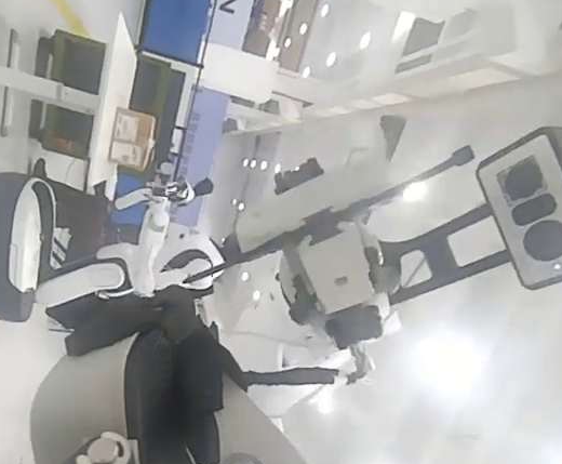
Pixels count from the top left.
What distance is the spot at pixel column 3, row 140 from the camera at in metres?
From the lens, the spot at pixel column 3, row 140 is about 2.44 metres away.
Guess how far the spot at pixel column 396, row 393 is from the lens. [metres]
Relative to the camera, the spot at pixel column 396, row 393 sits at a depth of 5.56 metres.
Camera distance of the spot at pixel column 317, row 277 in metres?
The spot at pixel column 317, row 277 lies at roughly 0.18 metres from the camera.
